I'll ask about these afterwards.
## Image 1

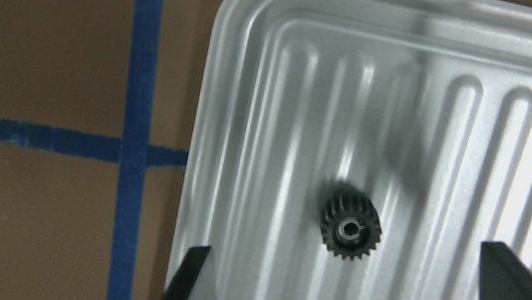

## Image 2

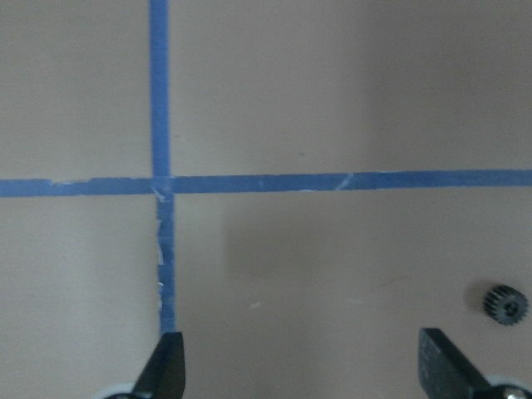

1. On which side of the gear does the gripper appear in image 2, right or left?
Left.
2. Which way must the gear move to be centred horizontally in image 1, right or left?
Left.
